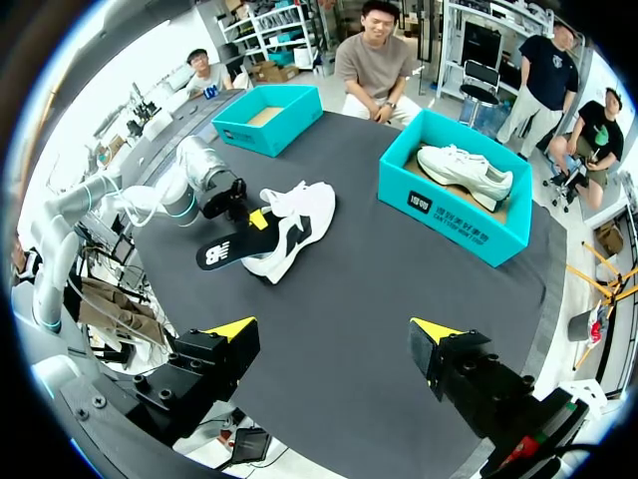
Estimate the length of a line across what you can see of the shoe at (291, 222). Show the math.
Real span: about 26.0 cm
Edges: (274, 284), (303, 181)
Apparent span = sqrt((303 - 274)^2 + (284 - 181)^2) = 107 px
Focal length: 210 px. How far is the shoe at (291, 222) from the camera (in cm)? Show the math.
Distance from the camera = focal length * real span / apparent span = 210 * 26.0 / 107 = 51.0 cm
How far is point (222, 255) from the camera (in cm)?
37.6
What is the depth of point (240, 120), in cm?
78.7
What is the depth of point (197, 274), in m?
0.531
